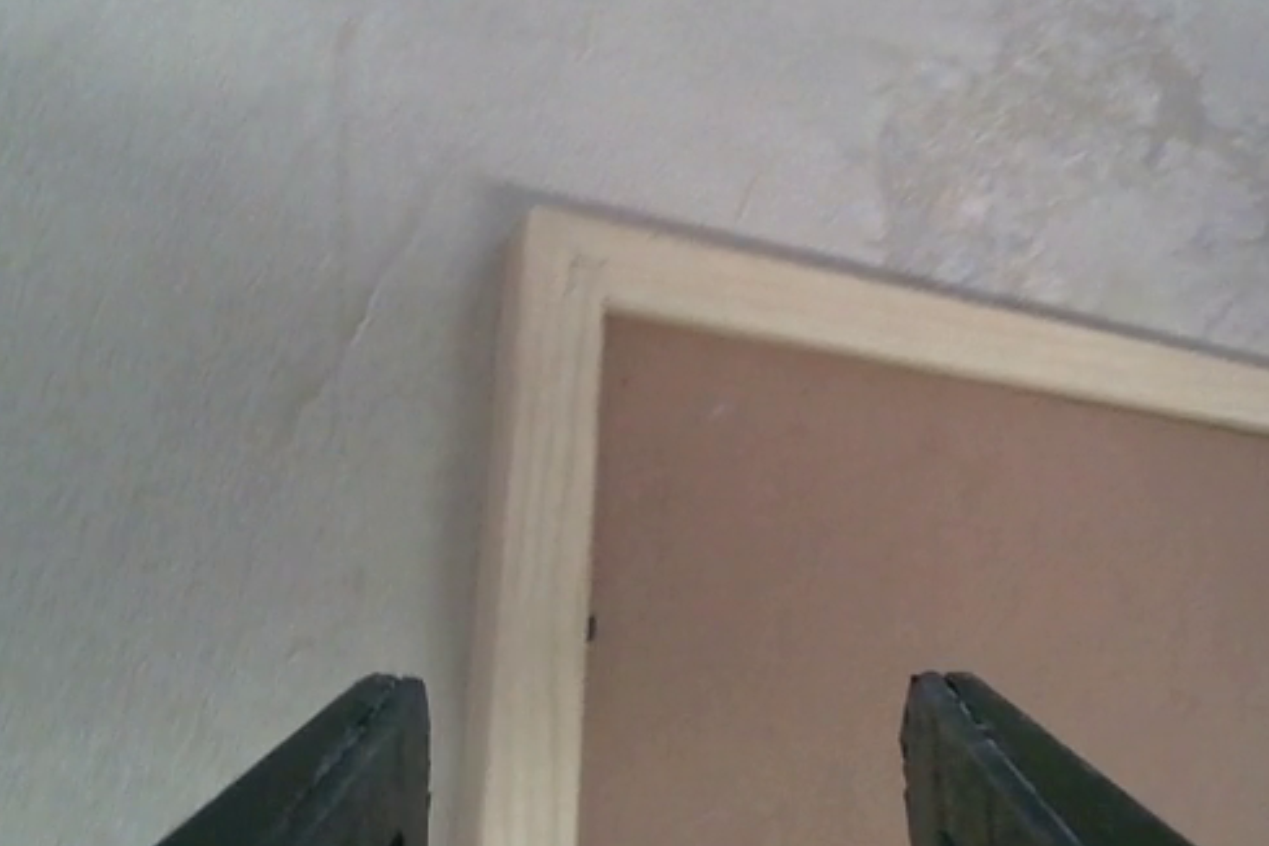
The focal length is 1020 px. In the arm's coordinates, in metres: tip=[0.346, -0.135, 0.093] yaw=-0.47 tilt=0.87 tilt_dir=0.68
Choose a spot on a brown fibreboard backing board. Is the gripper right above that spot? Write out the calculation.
Brown fibreboard backing board: pixel (1236, 616)
Going straight down, the gripper lands at: (469, 728)
Error right in the picture: about 0.187 m
Error up in the picture: about 0.022 m
Picture right, in the arm's axes = (cos(yaw), sin(yaw)) = (cos(-0.47), sin(-0.47)) = (0.892, -0.453)
Picture up, in the arm's axes = (-sin(yaw), cos(yaw)) = (0.453, 0.892)
Move = error right * picture right + error up * picture up = 0.187 * (0.892, -0.453) + 0.022 * (0.453, 0.892) = (0.177, -0.065) m
New position = tip + move = (0.346, -0.135) + (0.177, -0.065) = (0.523, -0.200) m
Distance to move = sqrt(0.177^2 + (-0.065)^2) = 0.189 m
Lined up (within 0.02 m)? 0.189 >= 0.02, so no
